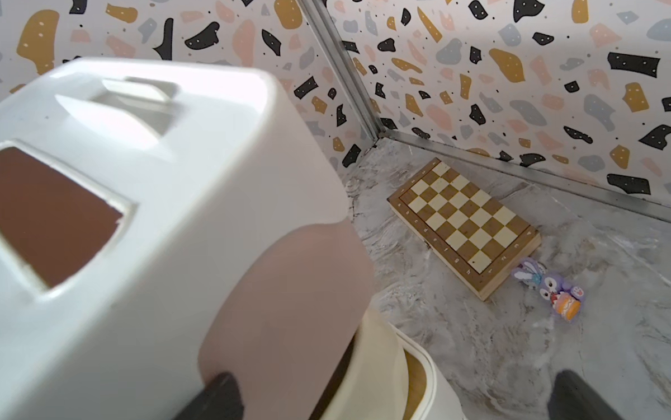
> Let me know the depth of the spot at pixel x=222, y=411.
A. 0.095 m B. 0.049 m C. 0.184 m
A
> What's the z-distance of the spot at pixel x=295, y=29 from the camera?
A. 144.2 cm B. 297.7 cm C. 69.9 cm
C
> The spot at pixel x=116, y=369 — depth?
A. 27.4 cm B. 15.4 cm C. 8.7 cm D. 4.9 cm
C
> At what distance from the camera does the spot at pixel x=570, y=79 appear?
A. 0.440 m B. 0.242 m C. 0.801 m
A
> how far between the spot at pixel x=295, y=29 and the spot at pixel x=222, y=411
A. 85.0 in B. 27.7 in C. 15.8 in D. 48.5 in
B
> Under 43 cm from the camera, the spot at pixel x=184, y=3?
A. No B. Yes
A
